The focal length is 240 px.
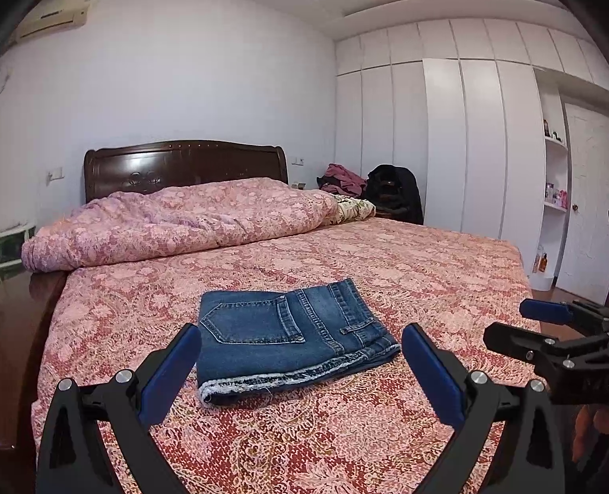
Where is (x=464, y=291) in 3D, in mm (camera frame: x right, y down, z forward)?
(398, 106, 508)

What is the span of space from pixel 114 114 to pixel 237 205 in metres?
1.31

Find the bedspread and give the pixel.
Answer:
(379, 270)

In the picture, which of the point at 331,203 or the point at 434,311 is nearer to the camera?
the point at 434,311

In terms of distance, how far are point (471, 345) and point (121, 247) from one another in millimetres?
914

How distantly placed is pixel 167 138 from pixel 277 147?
1060mm

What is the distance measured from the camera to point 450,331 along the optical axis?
0.35 m

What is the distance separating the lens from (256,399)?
0.23m

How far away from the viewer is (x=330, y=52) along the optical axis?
2.60 meters

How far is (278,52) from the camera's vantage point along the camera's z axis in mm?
2118

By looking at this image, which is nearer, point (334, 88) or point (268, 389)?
point (268, 389)

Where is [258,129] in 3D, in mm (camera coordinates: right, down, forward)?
(-443, -1155, 2173)

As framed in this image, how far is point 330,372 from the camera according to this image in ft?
0.85

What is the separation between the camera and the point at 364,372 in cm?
27.9

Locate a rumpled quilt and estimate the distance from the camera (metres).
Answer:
[180, 222], 0.838 metres

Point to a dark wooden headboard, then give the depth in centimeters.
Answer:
(185, 163), 165.6 centimeters

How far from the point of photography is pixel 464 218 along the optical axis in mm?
1988

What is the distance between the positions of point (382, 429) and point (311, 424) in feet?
0.24

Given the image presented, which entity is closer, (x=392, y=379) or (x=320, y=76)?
(x=392, y=379)

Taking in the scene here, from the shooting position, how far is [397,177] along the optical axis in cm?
217.3
